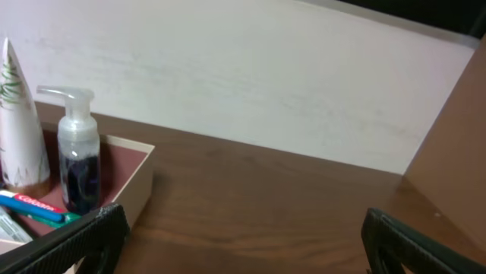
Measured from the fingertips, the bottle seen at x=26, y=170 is 0.35 meters away.
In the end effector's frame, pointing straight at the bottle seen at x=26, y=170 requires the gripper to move down.
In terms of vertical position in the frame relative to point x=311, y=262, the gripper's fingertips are further up.
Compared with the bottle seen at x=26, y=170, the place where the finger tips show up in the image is lower.
